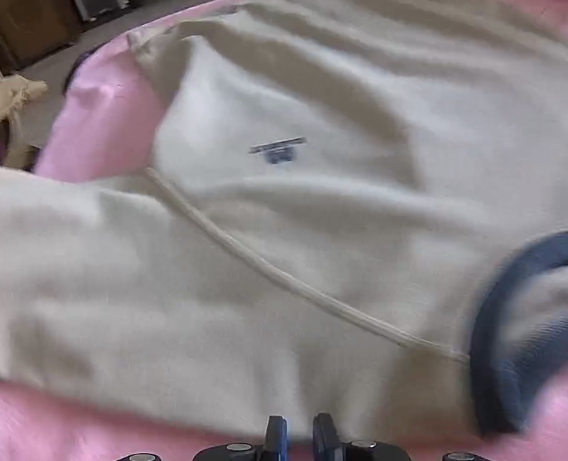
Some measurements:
Q1. Depth reading at the surface at (379,224) in millimeters? Roughly is fine. Answer in JSON.
A1. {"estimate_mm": 216}

Q2. does the camera sit more than 160 millimetres from the surface at (546,74)
Answer in JSON.
A2. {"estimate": true}

Q3. For this image, determine the depth of the surface at (323,174). (in millimeters) Roughly is fine. Answer in JSON.
A3. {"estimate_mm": 251}

